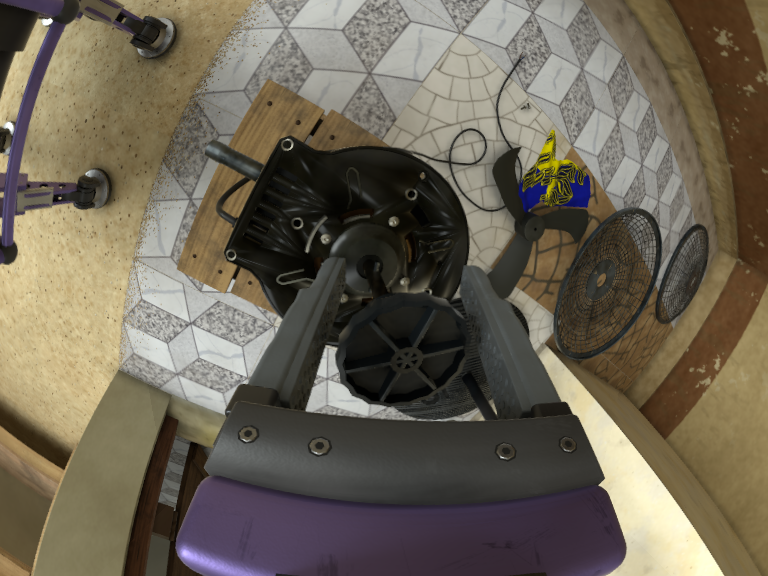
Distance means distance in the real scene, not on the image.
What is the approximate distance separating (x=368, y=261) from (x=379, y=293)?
3.8 centimetres

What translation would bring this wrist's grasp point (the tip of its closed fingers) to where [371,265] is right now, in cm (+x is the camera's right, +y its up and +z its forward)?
(-1.8, 0.5, 0.3)

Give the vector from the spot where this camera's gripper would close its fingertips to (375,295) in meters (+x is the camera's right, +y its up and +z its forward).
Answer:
(-0.015, -0.011, -0.023)

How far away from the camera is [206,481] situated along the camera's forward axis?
42 mm

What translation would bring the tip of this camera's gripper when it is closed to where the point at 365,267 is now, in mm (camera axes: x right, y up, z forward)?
(-21, 5, 5)

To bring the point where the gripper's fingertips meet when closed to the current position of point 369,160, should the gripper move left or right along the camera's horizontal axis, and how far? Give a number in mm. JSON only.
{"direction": "left", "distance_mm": 19}

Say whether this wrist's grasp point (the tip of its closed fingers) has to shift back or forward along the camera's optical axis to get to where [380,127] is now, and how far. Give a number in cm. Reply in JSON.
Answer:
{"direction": "forward", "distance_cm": 39.1}

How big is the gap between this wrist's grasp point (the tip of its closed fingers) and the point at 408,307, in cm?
6.7

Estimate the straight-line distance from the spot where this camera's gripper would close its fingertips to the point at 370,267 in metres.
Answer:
0.019

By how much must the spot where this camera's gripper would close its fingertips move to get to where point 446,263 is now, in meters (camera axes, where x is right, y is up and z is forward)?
(0.030, 0.009, 0.033)

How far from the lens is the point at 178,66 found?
0.405 metres

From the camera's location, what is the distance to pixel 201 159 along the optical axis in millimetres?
510

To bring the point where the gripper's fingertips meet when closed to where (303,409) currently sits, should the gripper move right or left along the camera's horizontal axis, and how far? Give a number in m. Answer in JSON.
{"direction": "left", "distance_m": 0.036}

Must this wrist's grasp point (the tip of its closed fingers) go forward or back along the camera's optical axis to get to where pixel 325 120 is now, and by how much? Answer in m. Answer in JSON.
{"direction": "forward", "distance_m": 0.120}

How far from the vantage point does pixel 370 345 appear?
107mm

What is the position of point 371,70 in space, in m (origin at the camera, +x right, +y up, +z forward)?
(-0.024, 0.424, 0.500)

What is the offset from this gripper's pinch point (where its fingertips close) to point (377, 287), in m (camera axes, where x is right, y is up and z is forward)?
(-0.014, -0.007, -0.019)

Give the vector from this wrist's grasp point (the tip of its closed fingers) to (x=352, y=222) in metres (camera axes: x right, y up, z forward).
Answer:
(-0.029, 0.031, 0.008)
